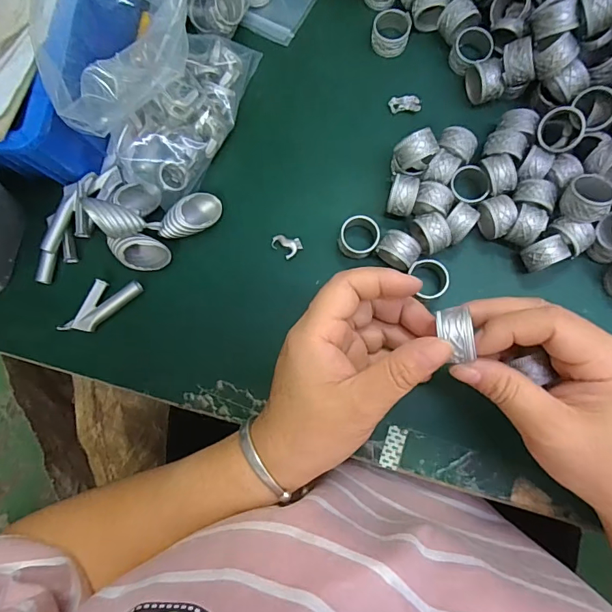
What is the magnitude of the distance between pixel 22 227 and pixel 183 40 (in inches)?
7.29

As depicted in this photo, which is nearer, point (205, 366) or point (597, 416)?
point (597, 416)

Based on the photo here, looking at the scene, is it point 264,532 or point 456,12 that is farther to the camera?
point 456,12

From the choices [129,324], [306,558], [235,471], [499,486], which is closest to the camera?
[306,558]

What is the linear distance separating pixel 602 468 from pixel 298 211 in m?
0.239

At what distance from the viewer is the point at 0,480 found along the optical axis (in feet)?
3.508

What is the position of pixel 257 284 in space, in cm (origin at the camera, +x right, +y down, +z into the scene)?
(-3.5, -1.5, 31.1)

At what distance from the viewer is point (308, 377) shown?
0.691 feet

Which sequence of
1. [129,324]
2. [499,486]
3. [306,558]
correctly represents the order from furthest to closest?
[129,324] → [499,486] → [306,558]

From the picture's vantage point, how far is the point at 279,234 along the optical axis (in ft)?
1.035

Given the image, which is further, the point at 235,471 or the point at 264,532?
the point at 235,471

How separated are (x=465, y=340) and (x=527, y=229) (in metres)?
0.121

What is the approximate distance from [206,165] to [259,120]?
0.057m

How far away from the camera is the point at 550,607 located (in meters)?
0.199

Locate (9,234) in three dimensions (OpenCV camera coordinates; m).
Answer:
(-0.222, -0.054, 0.320)

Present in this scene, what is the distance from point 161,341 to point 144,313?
0.97 inches

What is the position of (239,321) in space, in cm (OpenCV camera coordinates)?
(-4.8, 1.1, 31.0)

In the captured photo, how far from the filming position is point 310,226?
1.039ft

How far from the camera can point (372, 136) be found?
1.069ft

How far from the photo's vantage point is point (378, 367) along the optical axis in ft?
0.698

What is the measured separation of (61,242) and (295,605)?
28.4cm

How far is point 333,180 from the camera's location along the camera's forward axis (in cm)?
32.5

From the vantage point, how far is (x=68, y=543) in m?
0.230
